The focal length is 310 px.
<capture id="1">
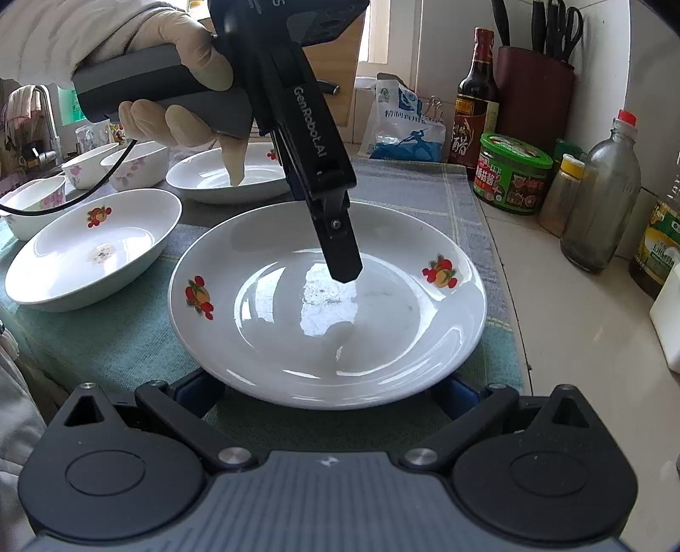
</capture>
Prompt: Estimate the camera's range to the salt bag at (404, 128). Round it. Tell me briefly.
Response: Around 43 cm.

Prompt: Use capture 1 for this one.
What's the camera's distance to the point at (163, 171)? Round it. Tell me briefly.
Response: The depth is 37 cm.

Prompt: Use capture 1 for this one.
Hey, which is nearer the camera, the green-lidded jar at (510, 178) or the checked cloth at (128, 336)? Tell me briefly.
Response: the checked cloth

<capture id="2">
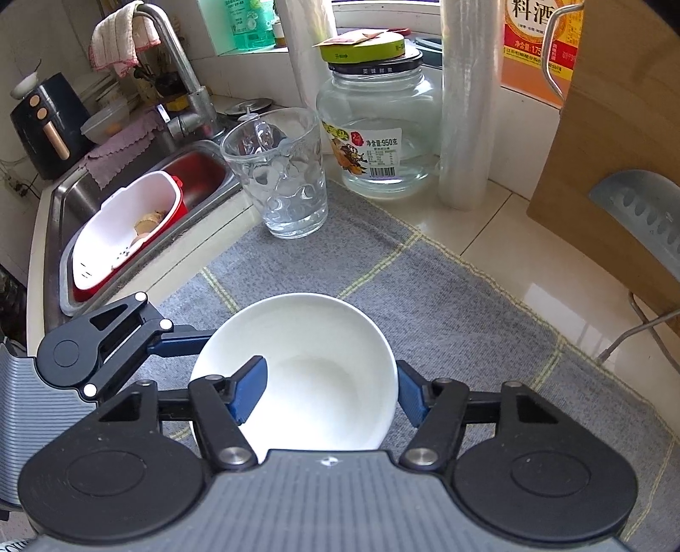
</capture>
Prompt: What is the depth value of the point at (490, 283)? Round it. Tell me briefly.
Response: The depth is 22 cm.

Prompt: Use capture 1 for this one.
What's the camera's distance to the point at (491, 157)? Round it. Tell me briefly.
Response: It's 33 cm away.

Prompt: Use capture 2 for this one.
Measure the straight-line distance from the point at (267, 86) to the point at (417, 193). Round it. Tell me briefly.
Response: Around 38 cm.

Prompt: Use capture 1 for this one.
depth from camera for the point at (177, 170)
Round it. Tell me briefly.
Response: Depth: 34 cm.

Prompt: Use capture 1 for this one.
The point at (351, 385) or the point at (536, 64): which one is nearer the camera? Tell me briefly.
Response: The point at (351, 385), by the look of it.

